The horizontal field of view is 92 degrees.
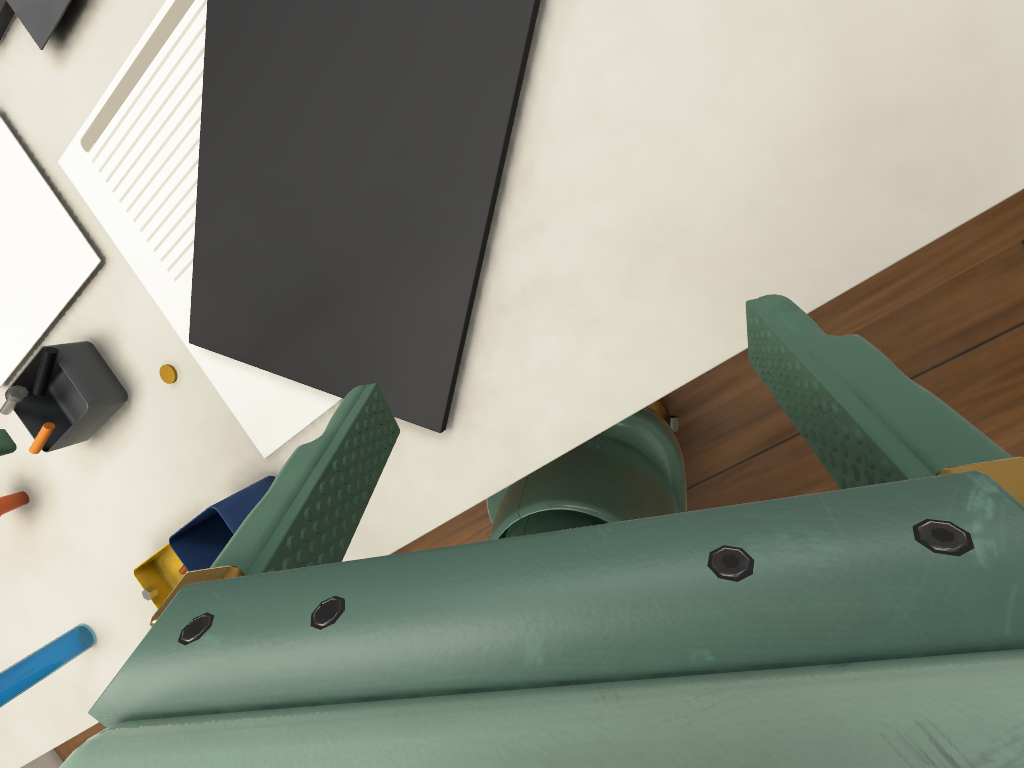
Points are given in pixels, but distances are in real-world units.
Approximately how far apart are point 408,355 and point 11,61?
0.64m

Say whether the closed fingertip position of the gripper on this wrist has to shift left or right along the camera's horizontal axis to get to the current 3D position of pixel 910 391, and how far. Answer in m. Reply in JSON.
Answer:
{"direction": "right", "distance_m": 0.057}

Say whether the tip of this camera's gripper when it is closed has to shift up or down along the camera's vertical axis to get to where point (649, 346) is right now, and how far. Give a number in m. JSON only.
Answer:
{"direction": "up", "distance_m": 0.032}

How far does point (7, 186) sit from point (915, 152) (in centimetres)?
102.3

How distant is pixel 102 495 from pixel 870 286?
147.7 centimetres

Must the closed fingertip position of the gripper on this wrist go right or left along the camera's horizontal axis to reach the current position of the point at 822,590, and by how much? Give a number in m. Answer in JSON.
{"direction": "right", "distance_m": 0.018}

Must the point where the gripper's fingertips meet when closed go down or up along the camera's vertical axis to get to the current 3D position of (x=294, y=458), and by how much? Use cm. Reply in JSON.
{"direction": "down", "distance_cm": 2.3}

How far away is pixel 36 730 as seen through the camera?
0.95 m

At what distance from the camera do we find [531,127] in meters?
0.47

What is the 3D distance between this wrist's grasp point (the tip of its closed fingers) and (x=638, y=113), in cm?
38.2

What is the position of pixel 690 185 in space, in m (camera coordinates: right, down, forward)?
(0.158, -0.175, 0.438)

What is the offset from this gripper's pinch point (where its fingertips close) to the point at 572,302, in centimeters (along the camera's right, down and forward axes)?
(4.6, -7.7, 33.7)

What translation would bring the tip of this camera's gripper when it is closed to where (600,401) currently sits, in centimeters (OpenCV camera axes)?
(7.6, 2.1, 35.1)

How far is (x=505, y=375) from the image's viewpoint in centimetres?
52.6

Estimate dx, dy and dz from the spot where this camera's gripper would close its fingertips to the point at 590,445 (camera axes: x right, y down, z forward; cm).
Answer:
(14.2, 12.6, 83.1)

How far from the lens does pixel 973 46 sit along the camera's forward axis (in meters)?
0.37

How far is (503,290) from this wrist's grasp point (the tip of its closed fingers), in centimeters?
36.7

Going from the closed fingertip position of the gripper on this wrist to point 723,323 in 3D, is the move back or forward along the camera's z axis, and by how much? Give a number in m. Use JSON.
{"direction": "forward", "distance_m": 0.303}

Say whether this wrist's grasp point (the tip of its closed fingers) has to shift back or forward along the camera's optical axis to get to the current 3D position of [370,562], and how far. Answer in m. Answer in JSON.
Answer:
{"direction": "back", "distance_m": 0.081}

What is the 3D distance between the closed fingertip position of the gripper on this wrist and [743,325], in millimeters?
361
